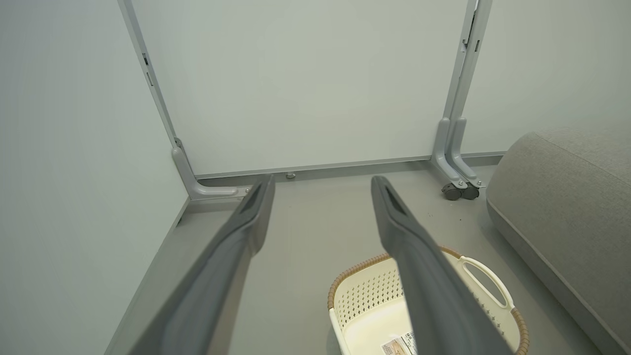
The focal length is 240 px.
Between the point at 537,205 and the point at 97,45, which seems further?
the point at 537,205

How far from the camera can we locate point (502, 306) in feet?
1.328

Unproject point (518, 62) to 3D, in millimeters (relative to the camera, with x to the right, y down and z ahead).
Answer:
(690, -364, 796)

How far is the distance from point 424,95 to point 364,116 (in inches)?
8.49

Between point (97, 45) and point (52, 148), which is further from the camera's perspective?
point (97, 45)

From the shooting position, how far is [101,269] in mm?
422

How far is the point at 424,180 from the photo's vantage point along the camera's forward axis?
0.954 meters

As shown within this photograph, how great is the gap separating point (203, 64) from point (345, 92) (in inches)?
17.54

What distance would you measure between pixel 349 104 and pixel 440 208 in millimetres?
472

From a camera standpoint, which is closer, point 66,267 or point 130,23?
point 66,267

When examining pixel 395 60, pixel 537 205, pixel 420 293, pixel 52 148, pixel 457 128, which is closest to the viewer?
pixel 420 293

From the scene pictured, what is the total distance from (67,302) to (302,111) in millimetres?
707

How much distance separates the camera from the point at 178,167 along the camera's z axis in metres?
0.721

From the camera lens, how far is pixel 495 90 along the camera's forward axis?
84.3cm

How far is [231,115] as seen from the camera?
79.5 centimetres

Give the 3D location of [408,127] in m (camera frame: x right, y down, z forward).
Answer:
(0.342, -0.154, 0.892)

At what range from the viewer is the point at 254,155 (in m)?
0.883

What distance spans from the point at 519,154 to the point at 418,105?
360mm

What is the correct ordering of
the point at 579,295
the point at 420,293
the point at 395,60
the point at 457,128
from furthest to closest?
the point at 457,128 → the point at 395,60 → the point at 579,295 → the point at 420,293

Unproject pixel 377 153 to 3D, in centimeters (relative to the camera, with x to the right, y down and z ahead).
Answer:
(23.8, -6.4, 93.3)

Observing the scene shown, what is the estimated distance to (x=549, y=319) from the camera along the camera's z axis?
506mm

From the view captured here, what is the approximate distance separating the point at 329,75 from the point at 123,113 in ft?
1.817

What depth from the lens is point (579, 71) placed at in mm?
823
